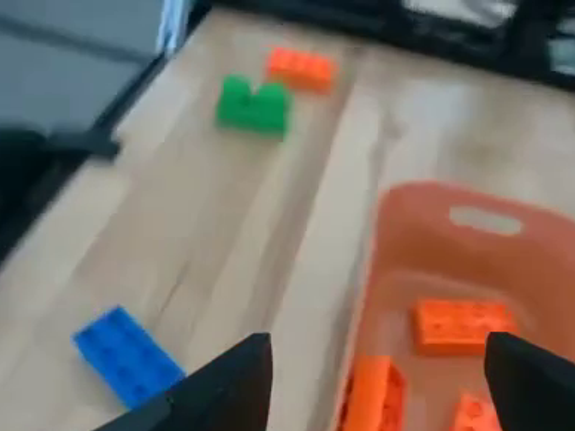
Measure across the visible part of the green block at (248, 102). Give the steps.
Real size ≈ 5.8 cm
Edges: (220, 98), (289, 110)
Apparent size = √((289 - 220)² + (110 - 98)²) = 70 px
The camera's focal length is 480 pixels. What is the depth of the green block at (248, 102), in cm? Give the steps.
Depth = focal length · real size / apparent size = 480 · 5.8 / 70 = 39.8 cm
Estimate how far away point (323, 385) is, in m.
0.290
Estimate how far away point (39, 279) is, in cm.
31.0
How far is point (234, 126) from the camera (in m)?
0.420
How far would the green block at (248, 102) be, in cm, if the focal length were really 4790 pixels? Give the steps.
Depth = focal length · real size / apparent size = 4790 · 5.8 / 70 = 396.9 cm
